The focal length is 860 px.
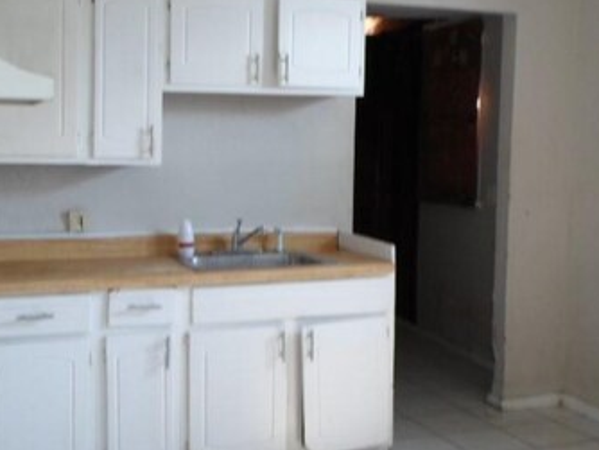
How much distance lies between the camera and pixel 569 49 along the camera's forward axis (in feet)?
14.9

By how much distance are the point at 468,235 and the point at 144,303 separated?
8.92 feet

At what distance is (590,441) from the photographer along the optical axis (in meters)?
4.11

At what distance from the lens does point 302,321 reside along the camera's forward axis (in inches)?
142

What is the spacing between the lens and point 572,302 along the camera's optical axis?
4.62 metres

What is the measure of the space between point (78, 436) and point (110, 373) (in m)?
0.25

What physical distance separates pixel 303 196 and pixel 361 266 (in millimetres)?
642

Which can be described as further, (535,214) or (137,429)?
(535,214)

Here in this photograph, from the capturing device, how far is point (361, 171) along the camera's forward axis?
22.1ft

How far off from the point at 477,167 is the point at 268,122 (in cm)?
176

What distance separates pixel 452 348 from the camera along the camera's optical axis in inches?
226

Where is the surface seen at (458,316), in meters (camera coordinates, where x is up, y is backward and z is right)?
(-0.60, -5.69, 1.05)

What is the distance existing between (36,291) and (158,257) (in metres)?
0.76

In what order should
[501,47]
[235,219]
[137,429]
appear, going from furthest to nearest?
1. [501,47]
2. [235,219]
3. [137,429]

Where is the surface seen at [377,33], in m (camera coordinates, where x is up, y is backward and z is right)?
(1.44, -6.39, 0.58)

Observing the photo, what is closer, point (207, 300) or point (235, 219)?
point (207, 300)

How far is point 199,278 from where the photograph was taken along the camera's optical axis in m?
3.44

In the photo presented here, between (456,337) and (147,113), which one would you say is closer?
(147,113)

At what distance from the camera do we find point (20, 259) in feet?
12.1

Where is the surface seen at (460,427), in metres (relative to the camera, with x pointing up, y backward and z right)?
(-1.00, -4.29, 0.80)

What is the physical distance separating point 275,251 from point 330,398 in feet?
2.52

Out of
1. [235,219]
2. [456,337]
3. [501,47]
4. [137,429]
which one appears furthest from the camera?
[456,337]

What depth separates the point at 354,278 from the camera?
3.67 m
